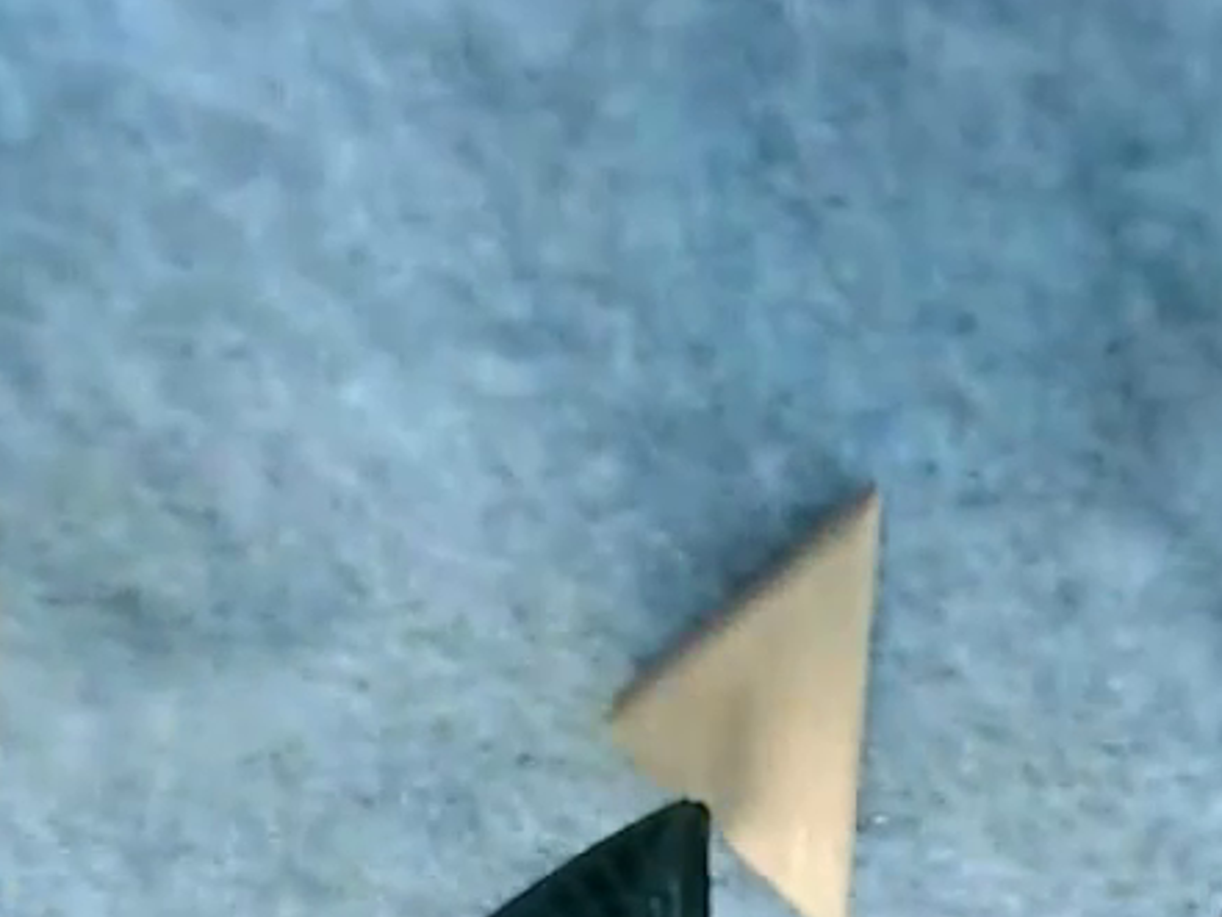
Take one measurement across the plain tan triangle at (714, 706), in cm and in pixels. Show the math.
True size ~ 2.3 cm
Opposite edges: (621, 698), (864, 719)
Apparent size = sqrt((864 - 621)**2 + (719 - 698)**2) = 244 px
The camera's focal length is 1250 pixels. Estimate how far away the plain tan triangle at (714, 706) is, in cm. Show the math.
Depth = focal length * true size / apparent size = 1250 * 2.3 / 244 = 11.8 cm
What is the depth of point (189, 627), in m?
0.123
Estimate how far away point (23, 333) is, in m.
0.111
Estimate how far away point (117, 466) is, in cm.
11.6
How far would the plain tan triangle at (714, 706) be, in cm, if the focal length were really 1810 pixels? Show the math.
Depth = focal length * true size / apparent size = 1810 * 2.3 / 244 = 17.1 cm
